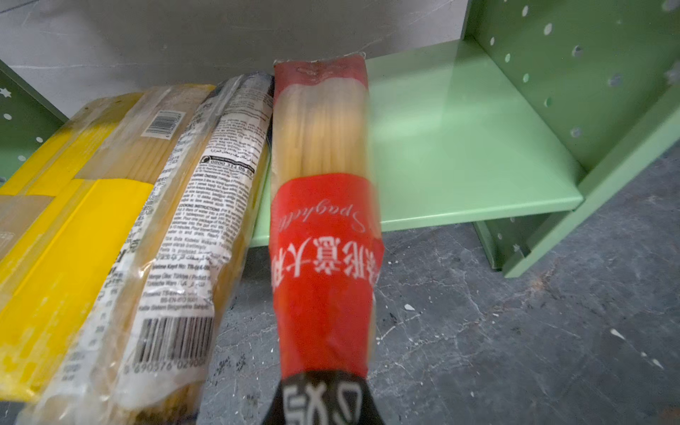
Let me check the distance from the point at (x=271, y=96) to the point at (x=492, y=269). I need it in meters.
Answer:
They're about 0.266 meters apart.
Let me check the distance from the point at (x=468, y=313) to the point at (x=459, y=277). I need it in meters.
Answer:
They're about 0.032 meters apart.
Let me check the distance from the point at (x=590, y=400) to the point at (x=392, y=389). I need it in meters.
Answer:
They're about 0.143 meters apart.
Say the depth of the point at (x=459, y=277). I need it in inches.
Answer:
Looks like 9.5 inches.
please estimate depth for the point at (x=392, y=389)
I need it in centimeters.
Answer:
Approximately 20.4 centimeters.
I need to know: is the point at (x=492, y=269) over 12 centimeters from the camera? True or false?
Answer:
true
